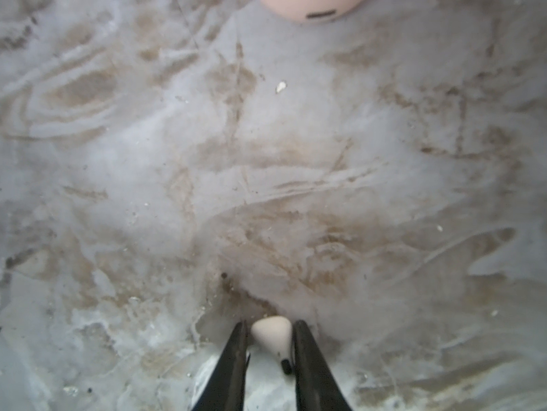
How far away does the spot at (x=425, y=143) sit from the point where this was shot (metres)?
The spot at (x=425, y=143) lies at roughly 0.082 m from the camera.
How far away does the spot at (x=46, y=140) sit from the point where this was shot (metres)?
The spot at (x=46, y=140) lies at roughly 0.089 m from the camera.
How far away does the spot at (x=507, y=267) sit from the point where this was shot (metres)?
The spot at (x=507, y=267) lies at roughly 0.088 m from the camera.
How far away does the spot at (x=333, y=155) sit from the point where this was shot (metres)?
The spot at (x=333, y=155) lies at roughly 0.084 m from the camera.
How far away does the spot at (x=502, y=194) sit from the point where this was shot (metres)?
The spot at (x=502, y=194) lies at roughly 0.084 m from the camera.
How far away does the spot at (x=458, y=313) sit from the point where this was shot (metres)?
The spot at (x=458, y=313) lies at roughly 0.093 m from the camera.
